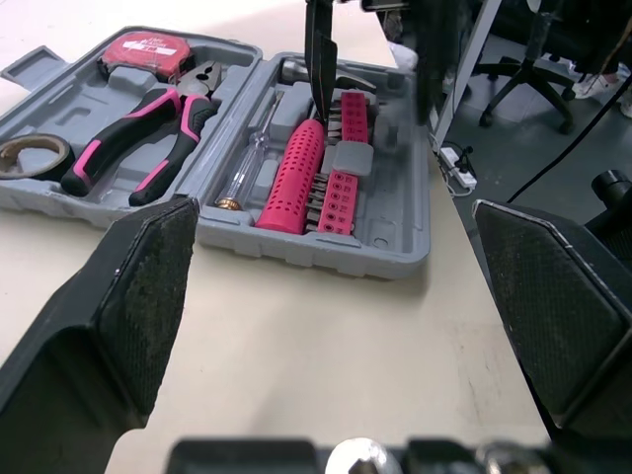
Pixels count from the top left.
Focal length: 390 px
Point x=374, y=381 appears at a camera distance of 0.17 m.
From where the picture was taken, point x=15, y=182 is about 0.19 m away.
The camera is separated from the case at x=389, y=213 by 0.23 m.
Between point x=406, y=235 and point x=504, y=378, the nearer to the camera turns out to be point x=504, y=378.
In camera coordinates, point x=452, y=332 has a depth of 0.19 m.
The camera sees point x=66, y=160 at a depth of 0.21 m.
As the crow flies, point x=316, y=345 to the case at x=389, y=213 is 0.09 m.
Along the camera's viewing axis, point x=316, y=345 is 0.18 m out.
